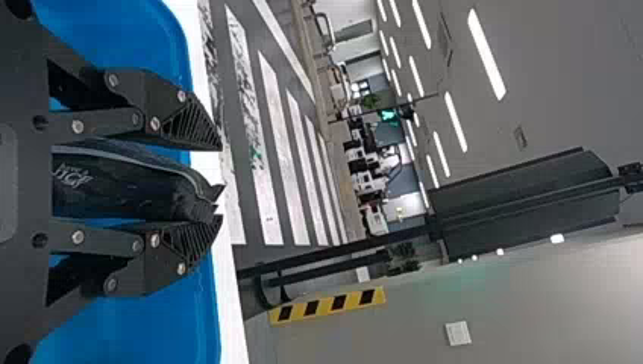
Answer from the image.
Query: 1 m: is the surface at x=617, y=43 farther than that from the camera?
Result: Yes
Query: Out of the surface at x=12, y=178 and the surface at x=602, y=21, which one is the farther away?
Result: The surface at x=602, y=21
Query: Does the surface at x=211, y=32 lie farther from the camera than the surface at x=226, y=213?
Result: Yes
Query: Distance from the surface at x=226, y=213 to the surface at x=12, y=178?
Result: 2.04 m
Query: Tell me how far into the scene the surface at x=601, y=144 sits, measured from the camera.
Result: 2.66 m
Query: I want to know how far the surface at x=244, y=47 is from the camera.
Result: 3.26 m
